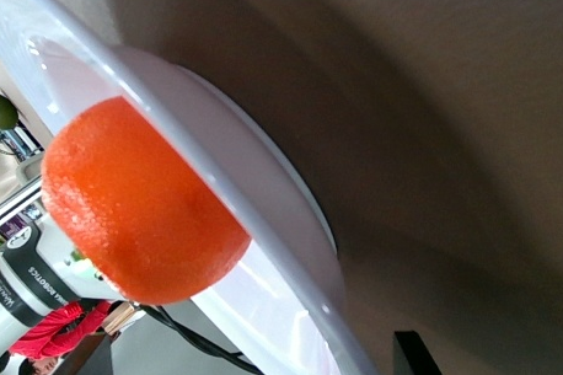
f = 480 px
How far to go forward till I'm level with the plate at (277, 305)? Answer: 1.9 in
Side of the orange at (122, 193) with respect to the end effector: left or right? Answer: left
